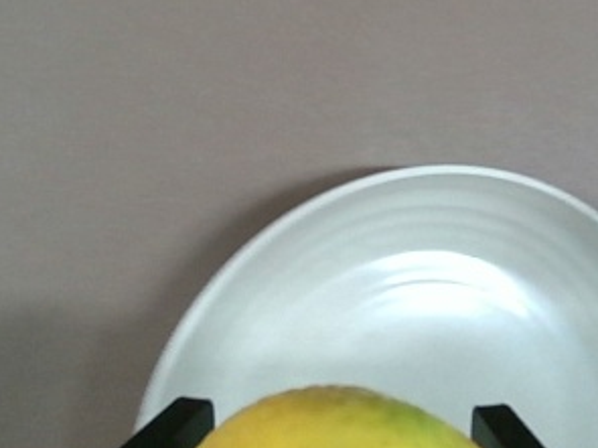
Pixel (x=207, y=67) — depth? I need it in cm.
26.1 cm.
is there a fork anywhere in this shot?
No, there's no fork in view.
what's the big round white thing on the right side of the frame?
It's a white plate or shallow dish.
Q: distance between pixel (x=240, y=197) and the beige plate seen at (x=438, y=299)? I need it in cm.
Around 7.6 cm, point to point.
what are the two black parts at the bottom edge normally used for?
They're normally used to grasp and hold objects.
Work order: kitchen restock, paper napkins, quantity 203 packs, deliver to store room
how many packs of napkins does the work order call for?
It calls for 203 packs.
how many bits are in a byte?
Eight bits
